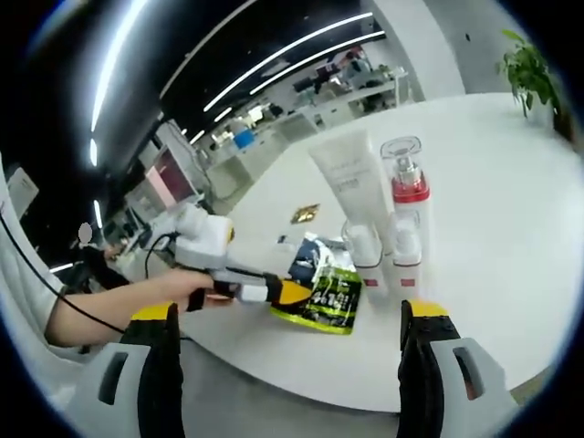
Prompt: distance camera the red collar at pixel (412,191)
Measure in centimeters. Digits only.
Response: 14.4

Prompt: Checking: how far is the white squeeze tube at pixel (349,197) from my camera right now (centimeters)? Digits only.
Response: 18.8

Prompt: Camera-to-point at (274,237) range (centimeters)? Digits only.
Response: 45.3

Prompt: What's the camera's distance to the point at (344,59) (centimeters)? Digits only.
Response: 304.7

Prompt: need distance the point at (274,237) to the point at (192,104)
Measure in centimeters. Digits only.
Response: 481.0

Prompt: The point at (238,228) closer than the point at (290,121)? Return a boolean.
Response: True

